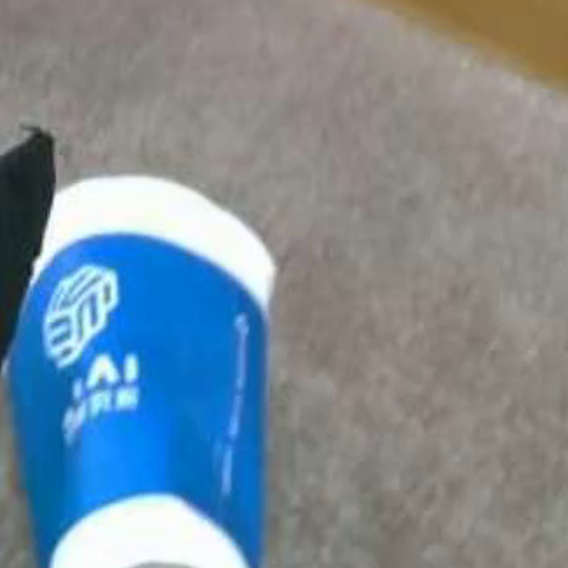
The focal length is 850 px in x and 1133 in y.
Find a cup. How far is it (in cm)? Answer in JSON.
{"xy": [138, 358], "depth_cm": 24.6}
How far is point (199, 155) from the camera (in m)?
0.43
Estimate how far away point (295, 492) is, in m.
0.31
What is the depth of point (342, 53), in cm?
53.5
